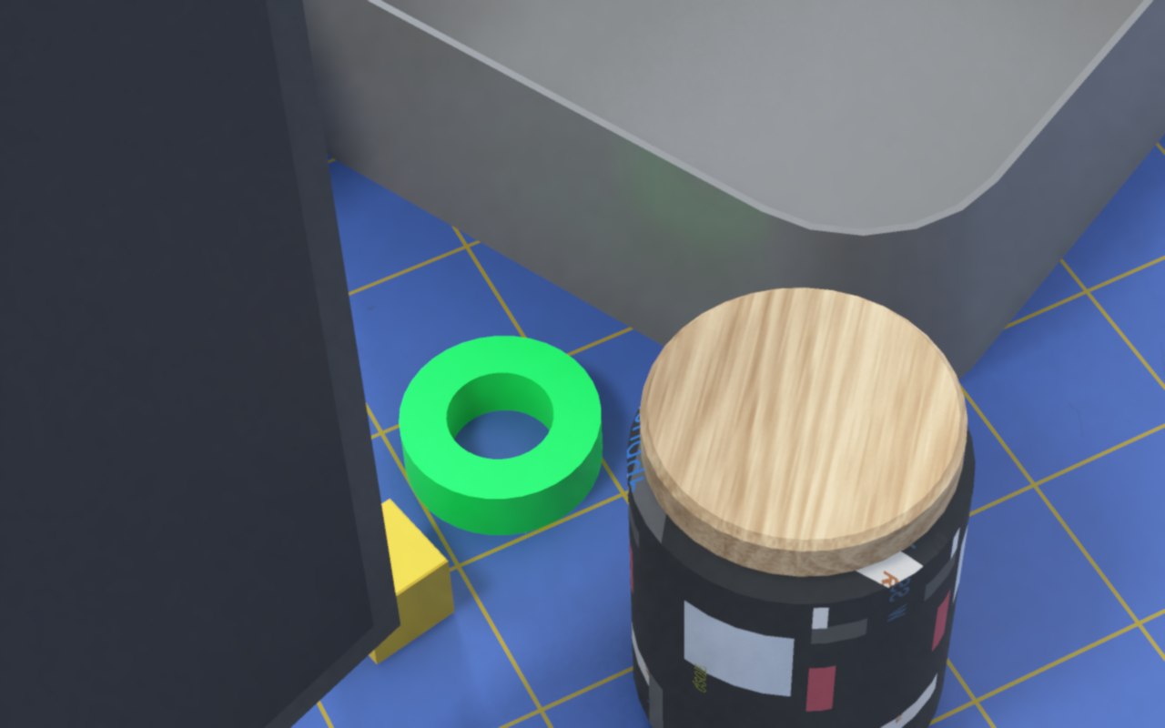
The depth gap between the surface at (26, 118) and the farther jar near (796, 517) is 18 cm.
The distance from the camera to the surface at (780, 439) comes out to 65 cm.
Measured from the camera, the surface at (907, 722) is 71 cm away.
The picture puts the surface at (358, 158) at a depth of 87 cm.
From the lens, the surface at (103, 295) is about 51 cm away.
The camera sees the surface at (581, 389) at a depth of 79 cm.
